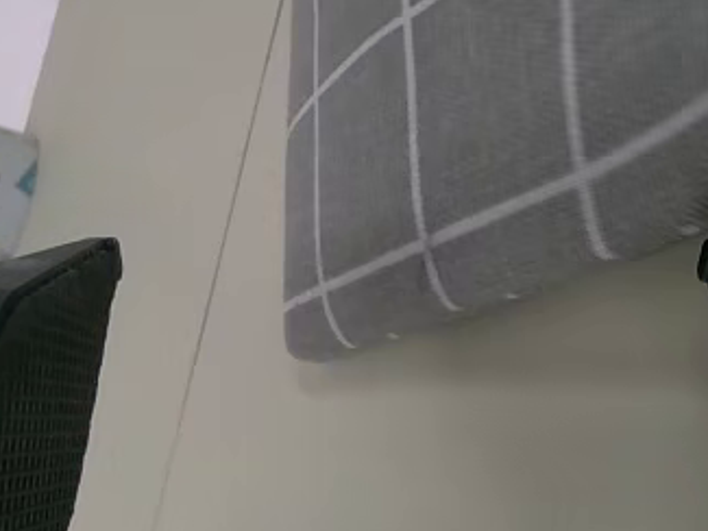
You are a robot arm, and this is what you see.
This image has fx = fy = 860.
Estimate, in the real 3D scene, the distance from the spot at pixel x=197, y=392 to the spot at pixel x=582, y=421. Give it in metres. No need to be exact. 0.14
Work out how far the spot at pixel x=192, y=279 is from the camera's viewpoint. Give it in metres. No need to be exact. 0.25
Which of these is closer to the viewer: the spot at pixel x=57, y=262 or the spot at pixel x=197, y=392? spot at pixel x=57, y=262
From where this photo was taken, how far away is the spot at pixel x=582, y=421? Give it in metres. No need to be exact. 0.12
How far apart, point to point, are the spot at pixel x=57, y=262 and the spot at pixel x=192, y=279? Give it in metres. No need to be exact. 0.17
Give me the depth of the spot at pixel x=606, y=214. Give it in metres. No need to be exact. 0.10
